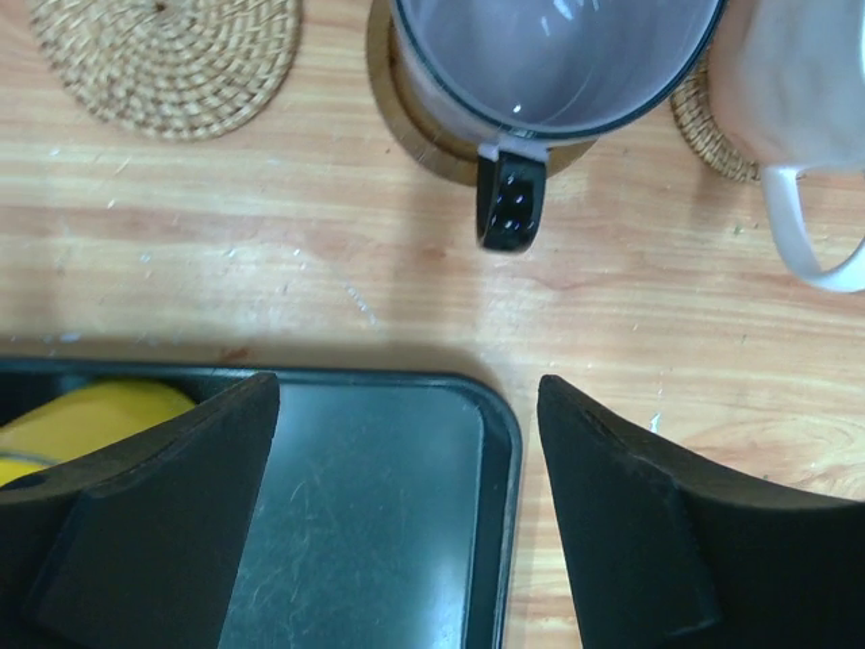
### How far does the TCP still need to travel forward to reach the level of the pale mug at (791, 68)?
0.085 meters

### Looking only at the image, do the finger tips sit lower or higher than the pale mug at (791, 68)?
lower

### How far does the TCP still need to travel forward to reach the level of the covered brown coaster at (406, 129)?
0.122 meters

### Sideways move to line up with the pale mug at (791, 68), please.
right: 0.120 meters

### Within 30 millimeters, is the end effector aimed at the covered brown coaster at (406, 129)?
yep

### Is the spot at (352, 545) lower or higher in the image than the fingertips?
lower

